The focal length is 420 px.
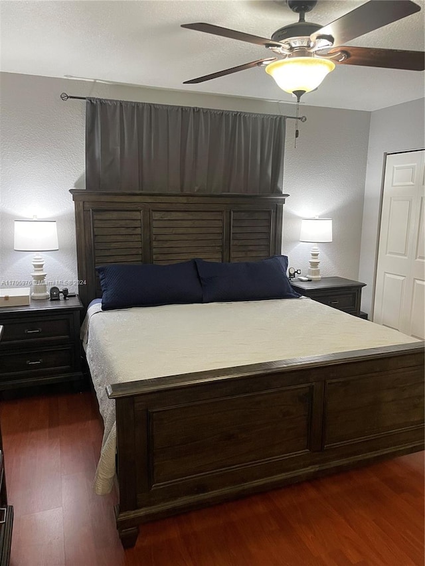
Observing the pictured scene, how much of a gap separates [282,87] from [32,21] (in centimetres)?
139

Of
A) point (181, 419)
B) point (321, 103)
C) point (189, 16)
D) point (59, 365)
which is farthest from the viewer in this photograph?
point (321, 103)

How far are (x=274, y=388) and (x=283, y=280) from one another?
1756mm

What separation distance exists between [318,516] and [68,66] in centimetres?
325

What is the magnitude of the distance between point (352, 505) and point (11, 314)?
2.48 m

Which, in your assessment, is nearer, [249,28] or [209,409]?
[209,409]

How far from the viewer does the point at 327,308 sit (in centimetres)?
329

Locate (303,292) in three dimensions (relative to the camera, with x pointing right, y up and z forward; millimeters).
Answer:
(846, -93, 3898)

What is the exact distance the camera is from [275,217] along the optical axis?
4.06 metres

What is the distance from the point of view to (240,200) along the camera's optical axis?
3.89 meters

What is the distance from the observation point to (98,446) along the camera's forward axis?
8.45 feet

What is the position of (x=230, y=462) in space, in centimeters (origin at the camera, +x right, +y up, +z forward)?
(9, -85, 197)

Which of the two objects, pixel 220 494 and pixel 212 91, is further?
pixel 212 91

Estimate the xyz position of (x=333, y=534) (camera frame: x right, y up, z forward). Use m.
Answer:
(0.55, -1.14, 1.89)

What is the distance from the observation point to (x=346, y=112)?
4309 mm

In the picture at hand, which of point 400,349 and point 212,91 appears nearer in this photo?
point 400,349

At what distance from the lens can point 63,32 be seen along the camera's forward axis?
2389 millimetres

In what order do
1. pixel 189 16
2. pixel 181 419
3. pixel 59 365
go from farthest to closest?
pixel 59 365 → pixel 189 16 → pixel 181 419

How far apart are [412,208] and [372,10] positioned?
2937 mm

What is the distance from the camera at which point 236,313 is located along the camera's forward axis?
3096mm

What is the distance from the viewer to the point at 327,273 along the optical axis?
15.0 ft

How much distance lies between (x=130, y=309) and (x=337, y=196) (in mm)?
2595

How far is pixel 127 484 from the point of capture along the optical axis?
5.85 feet
